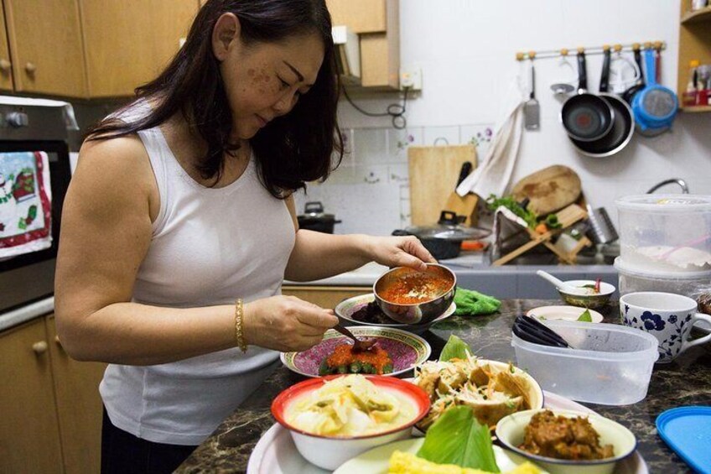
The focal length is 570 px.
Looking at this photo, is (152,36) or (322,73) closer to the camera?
(322,73)

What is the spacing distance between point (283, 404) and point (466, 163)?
2.07 meters

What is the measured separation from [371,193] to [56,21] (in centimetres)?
158

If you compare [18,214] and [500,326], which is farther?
[18,214]

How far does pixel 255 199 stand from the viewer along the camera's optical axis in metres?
1.16

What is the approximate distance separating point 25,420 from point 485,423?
1.80 m

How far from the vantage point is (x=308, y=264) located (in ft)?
4.64

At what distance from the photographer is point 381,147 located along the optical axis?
2.79 meters

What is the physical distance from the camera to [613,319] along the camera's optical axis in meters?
1.29

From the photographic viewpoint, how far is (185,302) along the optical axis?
107 centimetres

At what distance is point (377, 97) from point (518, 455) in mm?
2288

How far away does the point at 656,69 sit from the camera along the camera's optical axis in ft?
8.00

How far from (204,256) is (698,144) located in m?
2.31

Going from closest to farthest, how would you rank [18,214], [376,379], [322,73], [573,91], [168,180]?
[376,379]
[168,180]
[322,73]
[18,214]
[573,91]

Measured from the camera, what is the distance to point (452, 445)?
0.66 m

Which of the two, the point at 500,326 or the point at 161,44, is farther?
the point at 161,44

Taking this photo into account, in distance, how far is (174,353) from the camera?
0.94m

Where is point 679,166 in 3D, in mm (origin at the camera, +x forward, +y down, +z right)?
(2482, -308, 1416)

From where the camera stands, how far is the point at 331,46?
1.13 metres

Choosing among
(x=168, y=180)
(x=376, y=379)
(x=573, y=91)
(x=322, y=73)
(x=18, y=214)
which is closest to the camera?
(x=376, y=379)

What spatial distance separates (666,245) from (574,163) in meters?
1.49

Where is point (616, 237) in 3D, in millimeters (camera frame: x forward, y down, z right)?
(2467, 4, 1134)

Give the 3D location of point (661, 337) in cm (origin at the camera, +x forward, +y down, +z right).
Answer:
(102, 18, 55)
